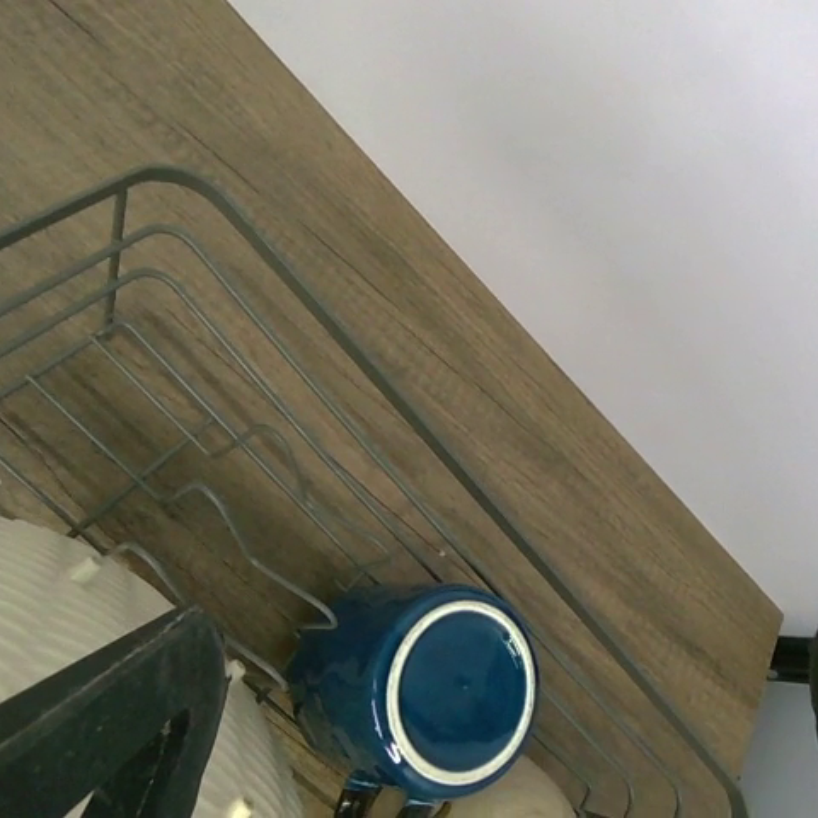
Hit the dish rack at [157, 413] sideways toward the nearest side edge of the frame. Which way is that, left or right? Left.
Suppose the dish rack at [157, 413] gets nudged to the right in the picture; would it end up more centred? Yes.
